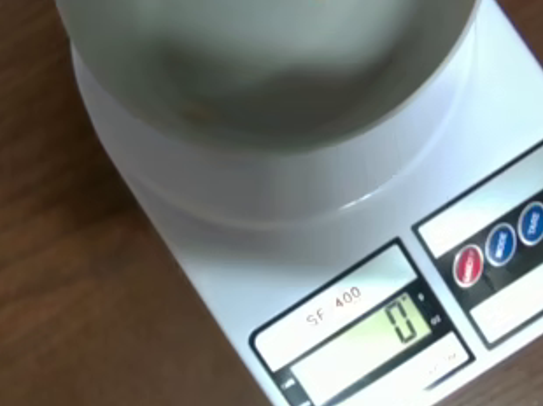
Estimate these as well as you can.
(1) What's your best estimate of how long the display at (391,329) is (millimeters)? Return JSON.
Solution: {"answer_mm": 51}
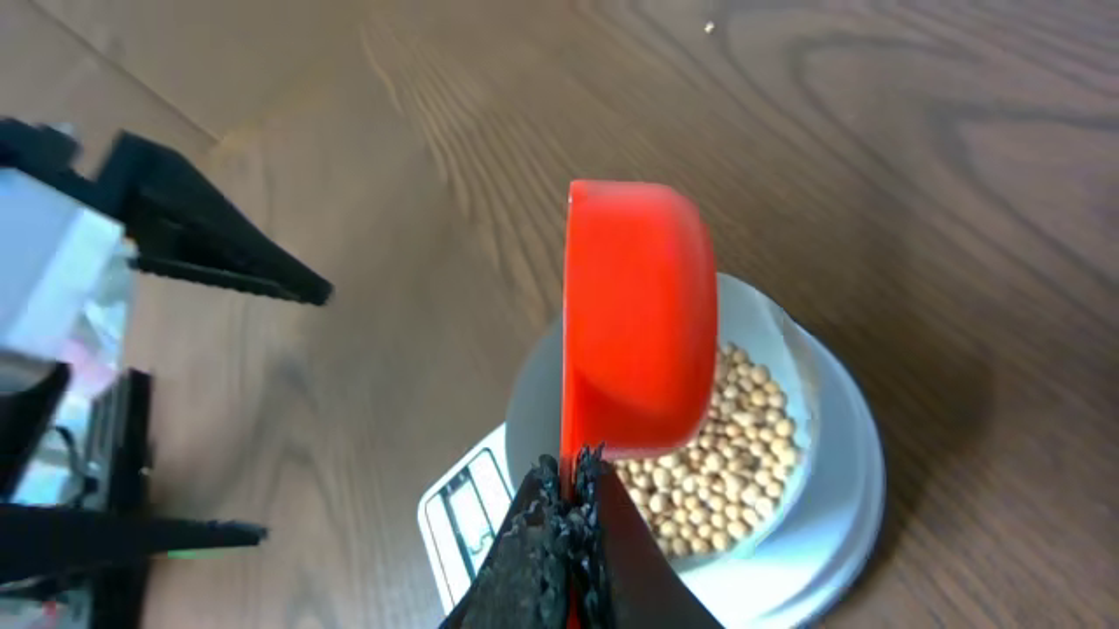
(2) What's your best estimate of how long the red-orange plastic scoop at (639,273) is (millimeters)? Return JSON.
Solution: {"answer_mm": 57}
